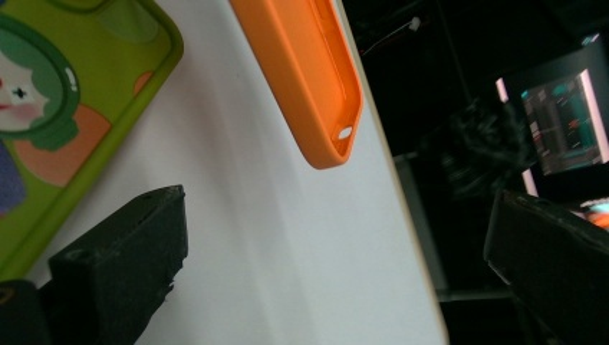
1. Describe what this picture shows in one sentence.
A tilted view from between two dark gripper fingers shows an orange case-like object and a green item with a cartoon face on a white surface, with a dark, cluttered background to the right.
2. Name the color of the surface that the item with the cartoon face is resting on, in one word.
White
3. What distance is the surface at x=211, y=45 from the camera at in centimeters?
19.0 cm
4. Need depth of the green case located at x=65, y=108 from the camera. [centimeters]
10.4 cm
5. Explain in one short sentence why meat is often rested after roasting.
Resting lets the juices settle so the meat stays moist when it is cut.
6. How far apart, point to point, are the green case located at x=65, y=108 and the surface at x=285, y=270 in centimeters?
13.9 cm
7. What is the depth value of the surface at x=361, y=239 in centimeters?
29.2 cm
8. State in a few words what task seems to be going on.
Possibly picking up a case
